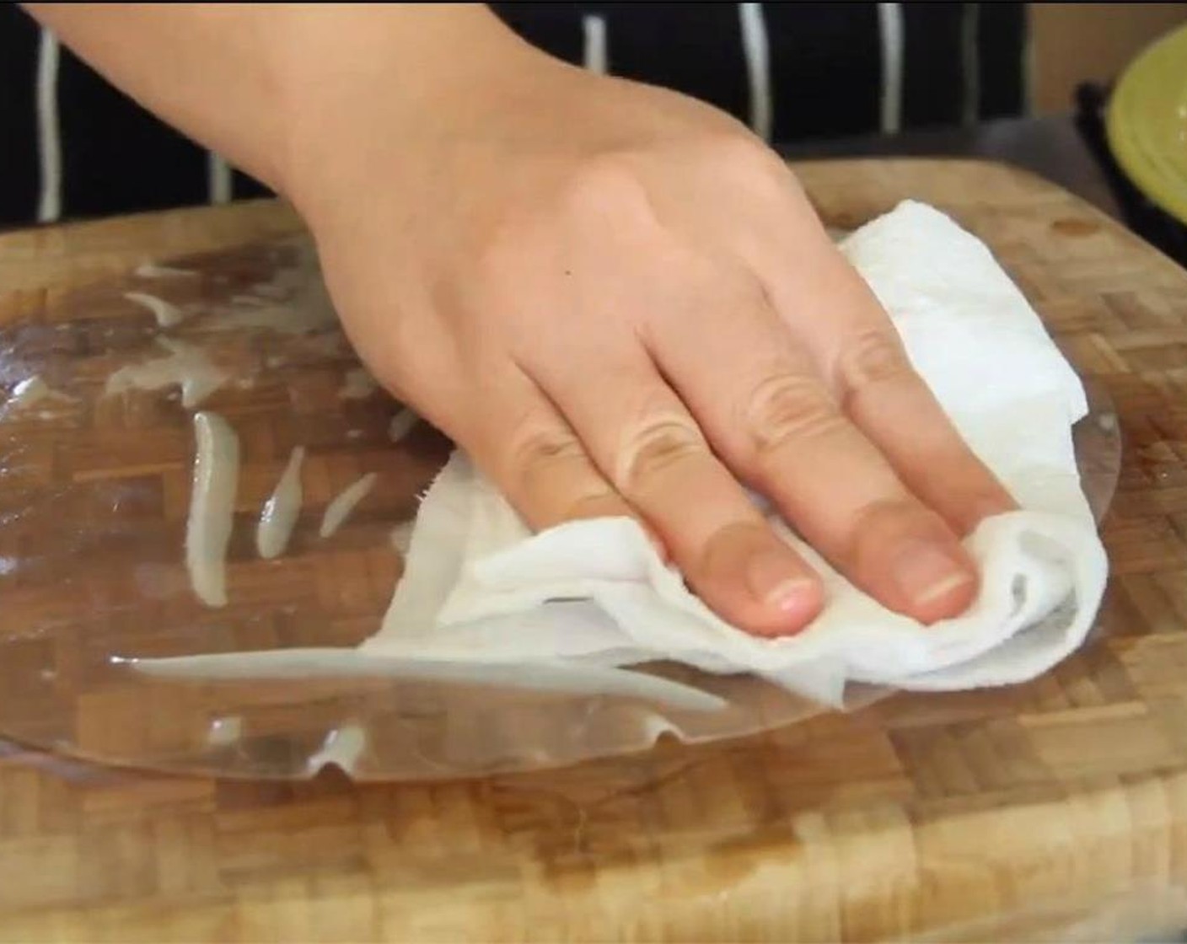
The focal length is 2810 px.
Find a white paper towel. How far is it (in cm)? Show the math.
Position in the image: (854, 630)
Edge pixels: (361, 647), (1085, 410)
Size in pixels = √((1085 - 361)² + (647 - 410)²) = 762 px
True size ≈ 15.5 cm
Depth = focal length × true size / size in pixels = 2810 × 15.5 / 762 = 57.2 cm
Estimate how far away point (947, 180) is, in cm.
79.1
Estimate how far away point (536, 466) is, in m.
0.60
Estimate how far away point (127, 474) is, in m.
0.65
